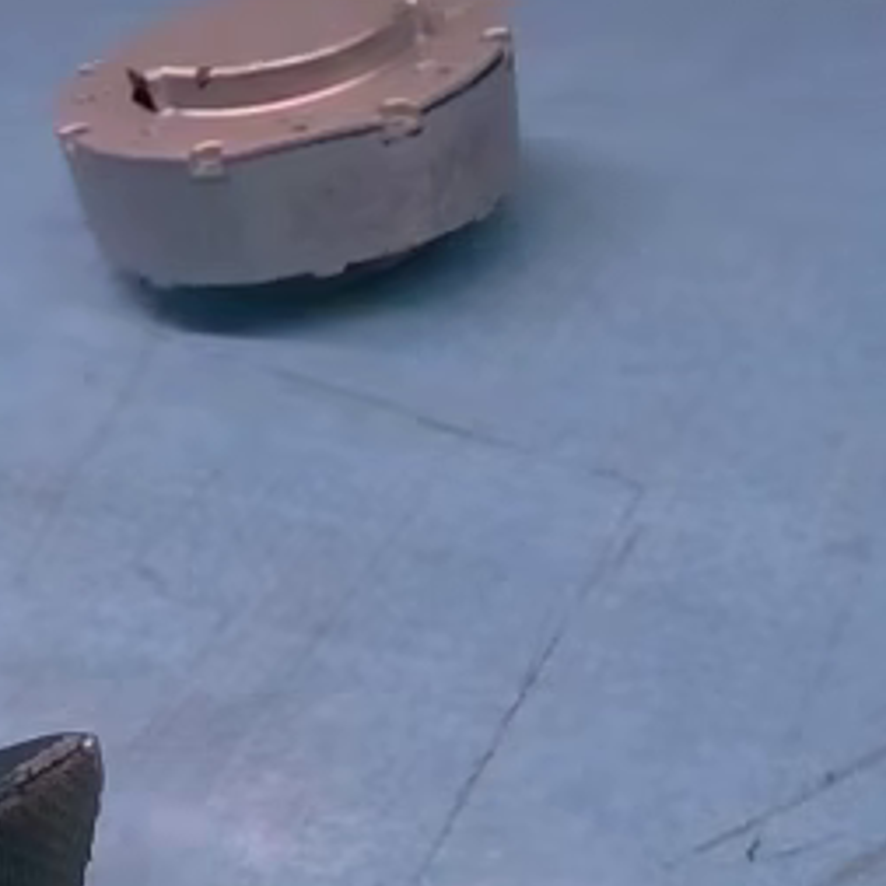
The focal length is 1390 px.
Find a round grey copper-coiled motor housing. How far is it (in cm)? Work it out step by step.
Position in the image: (309, 124)
Endpoints: (66, 156), (511, 101)
Size in pixels = √((511 − 66)² + (156 − 101)²) = 448 px
Actual size ≈ 9.0 cm
Distance from the camera = focal length × actual size ÷ size in pixels = 1390 × 9.0 ÷ 448 = 27.9 cm
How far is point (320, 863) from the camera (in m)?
0.18
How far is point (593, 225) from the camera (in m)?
0.30
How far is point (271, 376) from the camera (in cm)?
27.4
